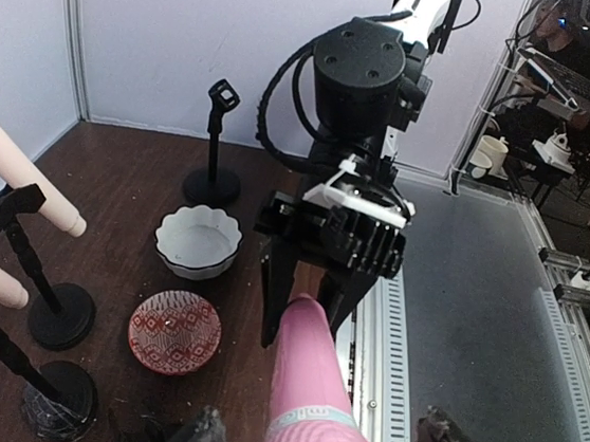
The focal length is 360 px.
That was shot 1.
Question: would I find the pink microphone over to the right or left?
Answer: Left

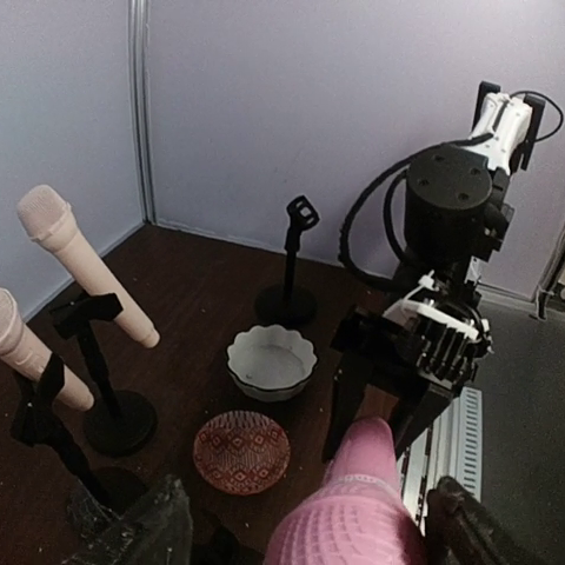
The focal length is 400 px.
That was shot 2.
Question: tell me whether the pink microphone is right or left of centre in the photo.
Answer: Left

